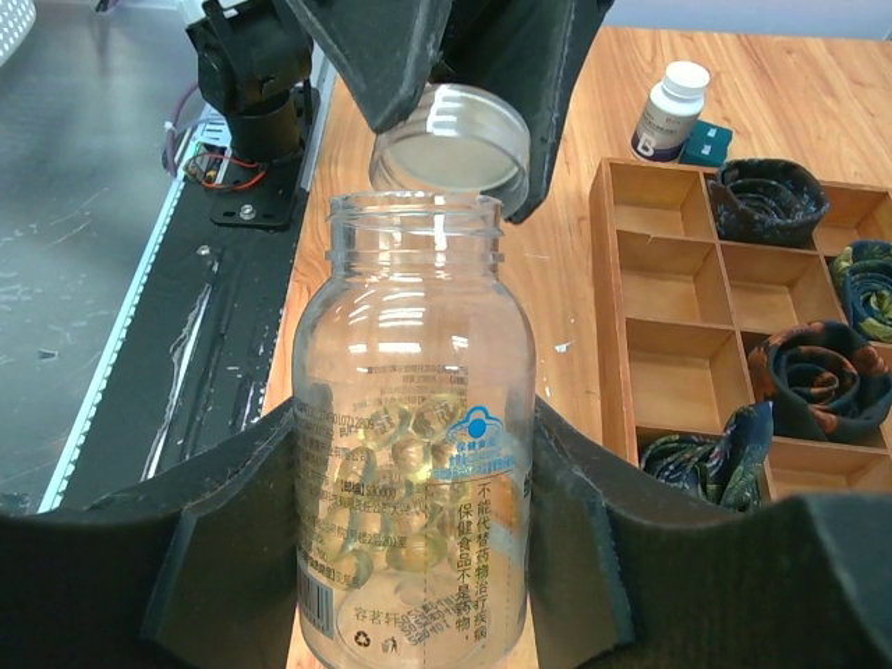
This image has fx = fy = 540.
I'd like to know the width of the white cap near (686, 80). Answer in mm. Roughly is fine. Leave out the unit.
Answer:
38
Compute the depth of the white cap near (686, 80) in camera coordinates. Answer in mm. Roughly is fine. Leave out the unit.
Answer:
483
